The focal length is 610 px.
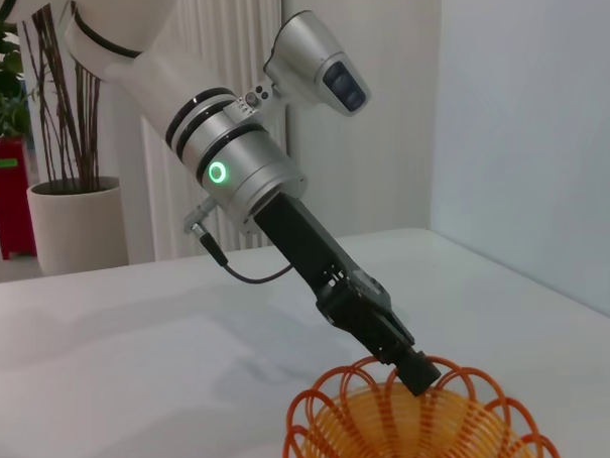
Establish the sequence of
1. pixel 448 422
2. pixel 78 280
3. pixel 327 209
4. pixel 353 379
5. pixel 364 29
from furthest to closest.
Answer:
pixel 327 209 > pixel 364 29 > pixel 78 280 > pixel 353 379 > pixel 448 422

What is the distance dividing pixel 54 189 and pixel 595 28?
6.518 ft

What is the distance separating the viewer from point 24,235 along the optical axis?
2.915 meters

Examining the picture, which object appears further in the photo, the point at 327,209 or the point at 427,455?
the point at 327,209

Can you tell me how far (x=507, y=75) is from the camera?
68.3 centimetres

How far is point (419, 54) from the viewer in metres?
1.199

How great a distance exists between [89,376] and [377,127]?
3.386ft

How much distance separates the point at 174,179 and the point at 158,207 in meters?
0.110

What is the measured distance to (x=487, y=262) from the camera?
739mm

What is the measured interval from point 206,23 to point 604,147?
1.501m

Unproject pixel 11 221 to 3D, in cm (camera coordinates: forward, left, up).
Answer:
(287.4, 135.2, 3.5)

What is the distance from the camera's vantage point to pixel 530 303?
0.615m

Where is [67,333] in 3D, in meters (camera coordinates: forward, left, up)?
(0.585, 0.224, -0.098)

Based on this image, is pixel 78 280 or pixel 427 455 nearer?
pixel 427 455

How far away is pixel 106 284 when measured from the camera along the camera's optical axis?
708 millimetres

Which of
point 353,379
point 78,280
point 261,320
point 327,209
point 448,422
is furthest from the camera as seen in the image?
point 327,209

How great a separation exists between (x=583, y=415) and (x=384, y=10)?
1.075 m

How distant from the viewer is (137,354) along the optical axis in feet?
1.757

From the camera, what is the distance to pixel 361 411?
36.8cm

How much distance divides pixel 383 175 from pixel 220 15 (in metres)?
0.801

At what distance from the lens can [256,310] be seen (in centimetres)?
62.1

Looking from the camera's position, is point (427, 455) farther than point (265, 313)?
No

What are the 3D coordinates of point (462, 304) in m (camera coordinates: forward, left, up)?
(0.617, -0.160, -0.076)
